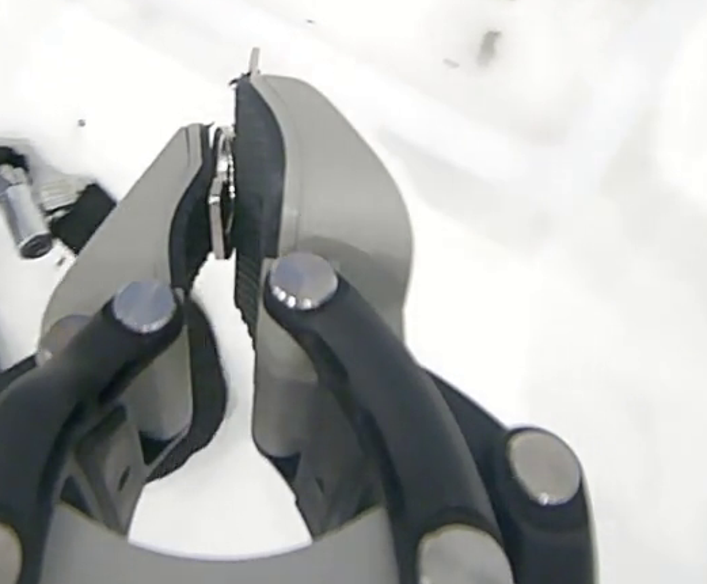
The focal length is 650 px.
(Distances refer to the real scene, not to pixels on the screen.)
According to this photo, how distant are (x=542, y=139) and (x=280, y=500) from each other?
231mm

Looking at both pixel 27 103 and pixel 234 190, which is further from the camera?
pixel 27 103

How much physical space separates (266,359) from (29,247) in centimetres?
25.2

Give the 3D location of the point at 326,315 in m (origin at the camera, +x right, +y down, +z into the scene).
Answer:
(-0.004, 0.003, 0.086)

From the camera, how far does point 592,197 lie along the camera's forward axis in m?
0.25

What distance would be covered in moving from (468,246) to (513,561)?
0.20 metres

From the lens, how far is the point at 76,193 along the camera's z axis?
311mm

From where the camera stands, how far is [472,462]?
0.08 m

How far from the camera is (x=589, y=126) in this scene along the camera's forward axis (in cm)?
20.2

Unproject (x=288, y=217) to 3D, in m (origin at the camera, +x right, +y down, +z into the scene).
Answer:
(-0.010, -0.011, 0.096)

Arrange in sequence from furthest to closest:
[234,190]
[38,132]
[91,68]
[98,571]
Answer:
[38,132] → [91,68] → [234,190] → [98,571]

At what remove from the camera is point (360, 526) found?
2.81 inches

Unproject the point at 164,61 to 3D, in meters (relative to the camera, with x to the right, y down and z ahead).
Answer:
(-0.088, -0.105, 0.279)

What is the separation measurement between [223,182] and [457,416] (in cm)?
5.6

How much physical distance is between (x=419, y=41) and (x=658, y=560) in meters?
0.23

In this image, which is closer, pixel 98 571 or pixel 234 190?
pixel 98 571

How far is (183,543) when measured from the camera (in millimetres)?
391

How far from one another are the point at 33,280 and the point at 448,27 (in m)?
0.28

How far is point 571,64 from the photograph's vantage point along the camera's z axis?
0.656 ft

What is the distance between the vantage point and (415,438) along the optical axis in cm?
7.6

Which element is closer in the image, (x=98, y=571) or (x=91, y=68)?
(x=98, y=571)

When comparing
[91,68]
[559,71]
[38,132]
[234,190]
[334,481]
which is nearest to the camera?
[334,481]

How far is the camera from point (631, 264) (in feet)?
0.83
